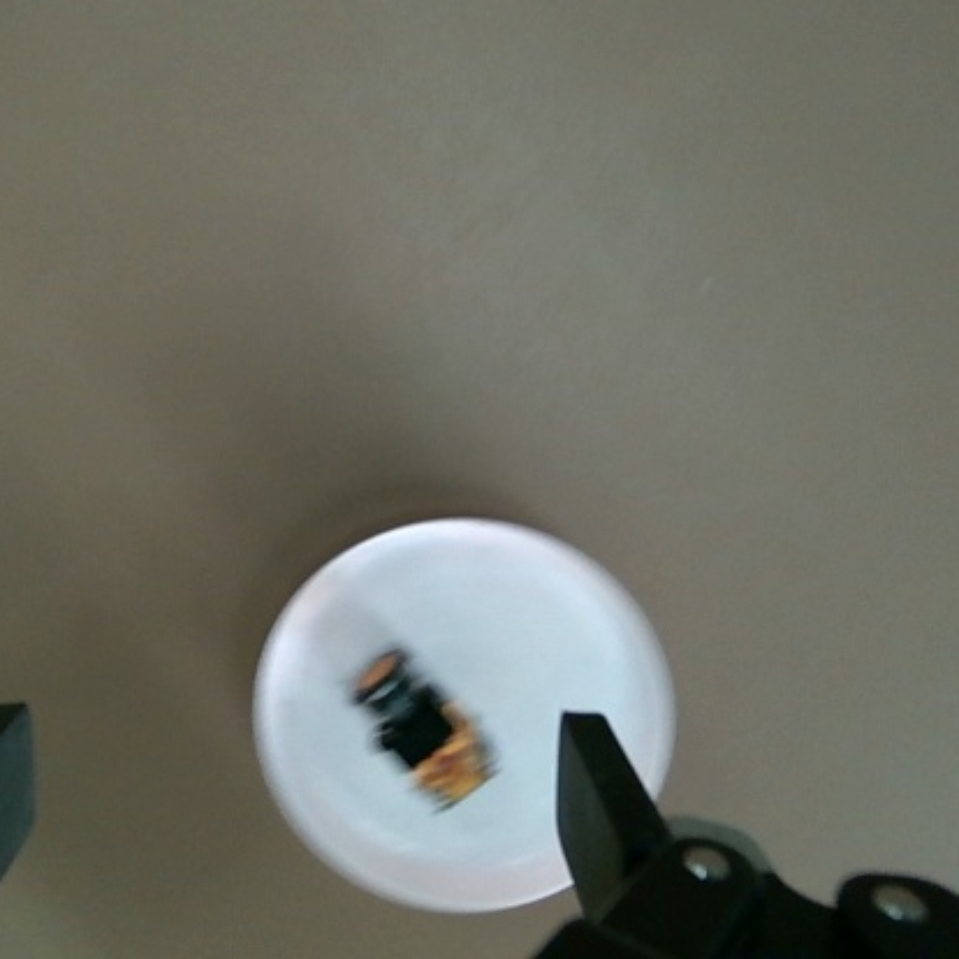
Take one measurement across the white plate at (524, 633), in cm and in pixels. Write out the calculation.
Physical size ~ 18.5 cm
Opposite edges: (319, 854), (598, 567)
Apparent size = sqrt((598 - 319)**2 + (854 - 567)**2) = 400 px
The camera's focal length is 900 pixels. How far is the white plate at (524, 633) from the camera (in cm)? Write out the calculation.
Depth = focal length * physical size / apparent size = 900 * 18.5 / 400 = 41.6 cm
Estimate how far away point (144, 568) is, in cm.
42.7
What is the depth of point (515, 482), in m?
0.407
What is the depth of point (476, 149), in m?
0.397
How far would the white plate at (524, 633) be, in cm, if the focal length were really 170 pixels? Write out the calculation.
Depth = focal length * physical size / apparent size = 170 * 18.5 / 400 = 7.9 cm
